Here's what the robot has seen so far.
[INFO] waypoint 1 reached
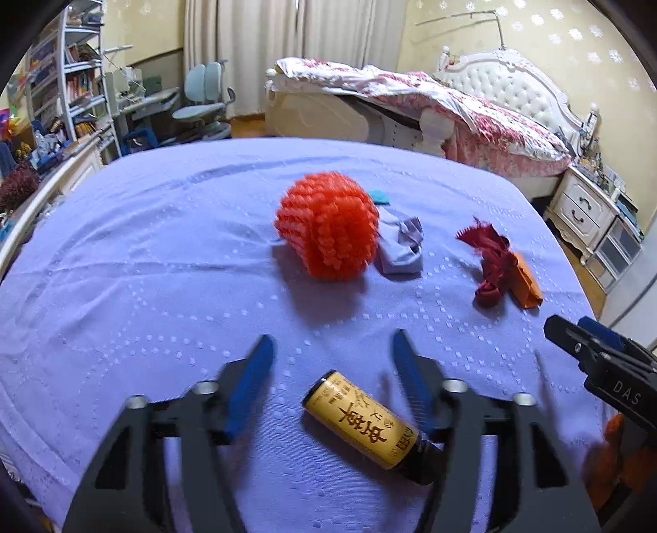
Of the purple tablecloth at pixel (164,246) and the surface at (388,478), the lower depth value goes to the surface at (388,478).
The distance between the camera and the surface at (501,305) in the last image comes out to 15.7 cm.
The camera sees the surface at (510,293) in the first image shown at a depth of 16.4 cm.
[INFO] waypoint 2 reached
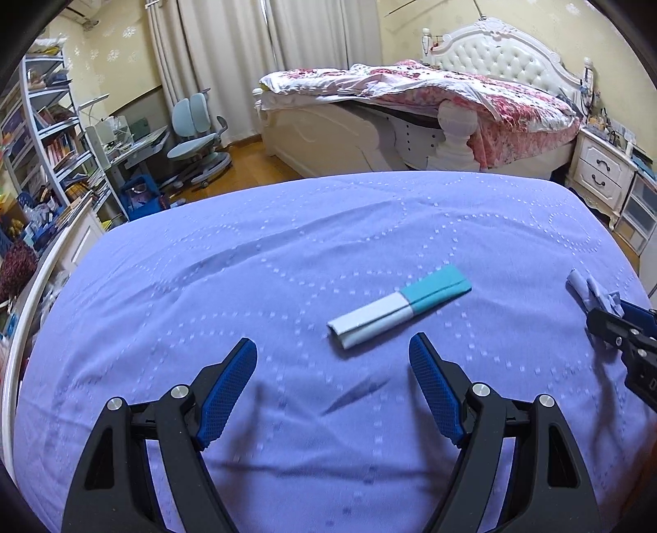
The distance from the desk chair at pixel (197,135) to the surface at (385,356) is 238.1 cm.
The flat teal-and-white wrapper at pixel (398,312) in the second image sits 13.2 cm from the camera.
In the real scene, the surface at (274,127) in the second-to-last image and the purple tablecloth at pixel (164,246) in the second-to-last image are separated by 202.0 cm, point to point.
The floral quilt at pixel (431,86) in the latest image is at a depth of 37.6 cm.
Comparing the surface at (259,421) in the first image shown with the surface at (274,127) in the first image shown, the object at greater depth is the surface at (274,127) in the first image shown.
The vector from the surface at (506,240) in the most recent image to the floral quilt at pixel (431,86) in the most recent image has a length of 42.1 cm.
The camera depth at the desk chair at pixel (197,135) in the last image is 174.1 cm.
